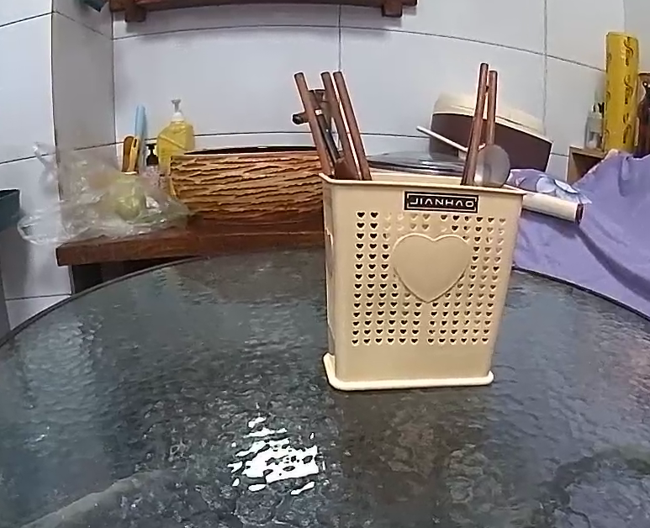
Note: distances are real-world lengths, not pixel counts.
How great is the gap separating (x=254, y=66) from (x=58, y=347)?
1035 millimetres

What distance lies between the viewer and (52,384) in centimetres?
38.1

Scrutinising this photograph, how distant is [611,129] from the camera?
124.8 centimetres

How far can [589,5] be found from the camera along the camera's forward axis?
1.302m

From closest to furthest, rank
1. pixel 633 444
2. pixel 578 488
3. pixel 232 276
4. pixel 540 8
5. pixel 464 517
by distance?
pixel 464 517
pixel 578 488
pixel 633 444
pixel 232 276
pixel 540 8

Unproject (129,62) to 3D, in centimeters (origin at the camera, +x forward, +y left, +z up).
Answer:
(124.7, 50.3, 56.6)

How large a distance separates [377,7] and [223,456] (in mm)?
1293

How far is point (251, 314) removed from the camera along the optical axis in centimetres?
53.7

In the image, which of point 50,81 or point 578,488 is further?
point 50,81

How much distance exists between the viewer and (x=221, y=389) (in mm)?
381

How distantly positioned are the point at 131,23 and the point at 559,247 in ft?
3.835

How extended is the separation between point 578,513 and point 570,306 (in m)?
0.403

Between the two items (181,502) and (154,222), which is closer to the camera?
(181,502)

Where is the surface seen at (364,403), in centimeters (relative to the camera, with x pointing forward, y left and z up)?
(36.6, -2.9, -10.1)

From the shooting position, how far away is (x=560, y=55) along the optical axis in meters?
1.343

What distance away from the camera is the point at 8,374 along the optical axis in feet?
1.298

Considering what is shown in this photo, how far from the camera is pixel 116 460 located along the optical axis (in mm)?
288

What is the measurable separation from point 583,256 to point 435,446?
0.731 m

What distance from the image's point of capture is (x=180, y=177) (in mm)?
996

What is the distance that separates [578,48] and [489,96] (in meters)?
1.234

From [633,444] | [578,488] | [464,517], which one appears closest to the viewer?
[464,517]

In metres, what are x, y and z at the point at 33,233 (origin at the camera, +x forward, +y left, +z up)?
(0.907, 0.568, 0.088)

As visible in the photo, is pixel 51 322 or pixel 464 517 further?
pixel 51 322
